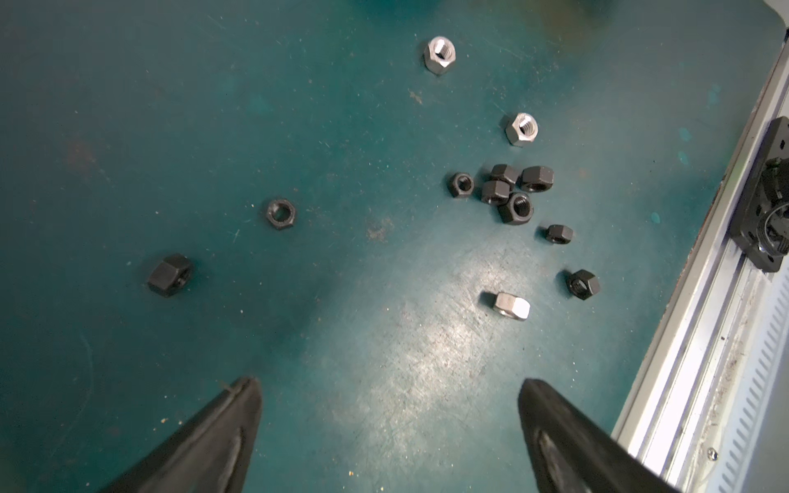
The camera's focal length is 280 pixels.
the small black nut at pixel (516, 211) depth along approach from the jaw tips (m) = 0.16
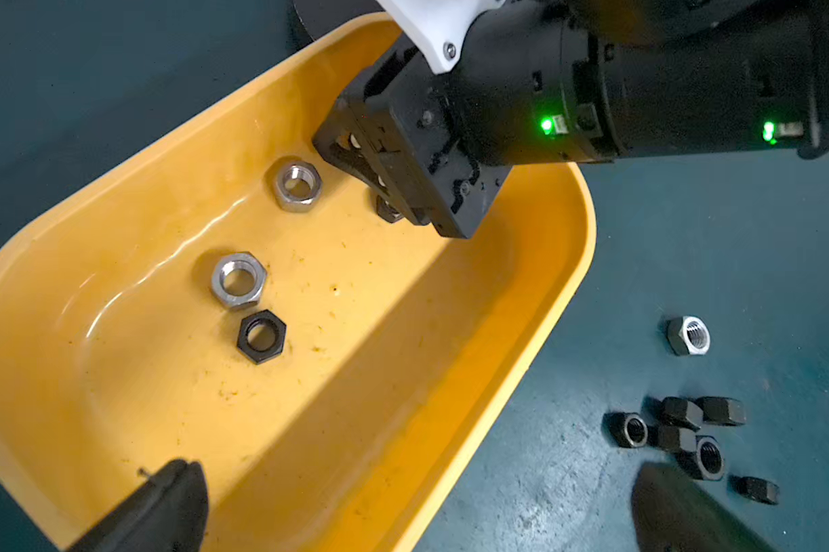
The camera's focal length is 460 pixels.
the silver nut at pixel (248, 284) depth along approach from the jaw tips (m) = 0.13
